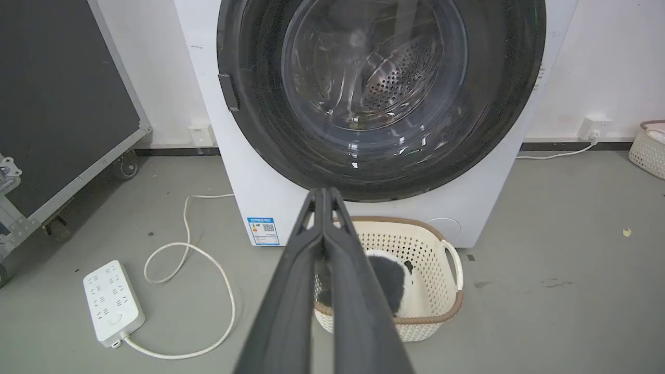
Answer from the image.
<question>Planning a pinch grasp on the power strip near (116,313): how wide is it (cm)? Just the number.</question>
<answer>10.6</answer>
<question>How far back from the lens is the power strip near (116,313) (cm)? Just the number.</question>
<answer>58.0</answer>
